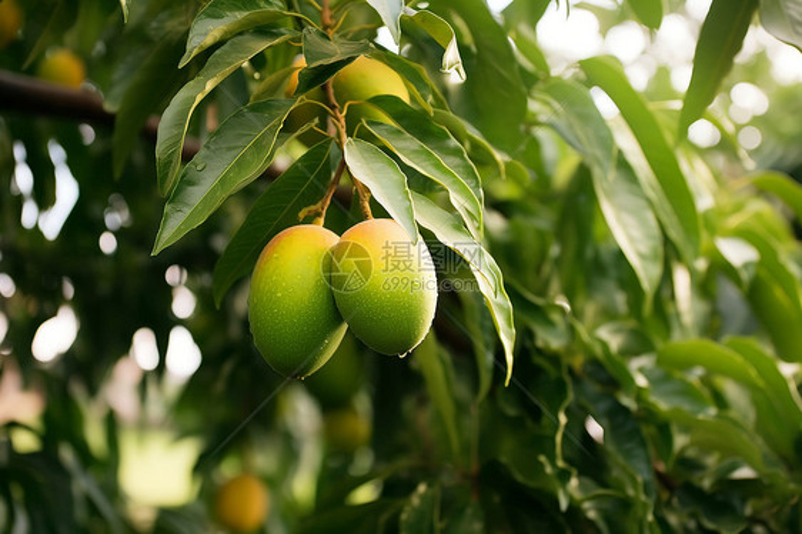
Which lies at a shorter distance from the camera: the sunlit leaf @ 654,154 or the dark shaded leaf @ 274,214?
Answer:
The dark shaded leaf
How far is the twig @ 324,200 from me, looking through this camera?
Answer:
714 mm
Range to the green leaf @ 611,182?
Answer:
945 mm
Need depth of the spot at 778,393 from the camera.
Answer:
1014 mm
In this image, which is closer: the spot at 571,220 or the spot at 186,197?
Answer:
The spot at 186,197
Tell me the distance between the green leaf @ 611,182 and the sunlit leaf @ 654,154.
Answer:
50 mm
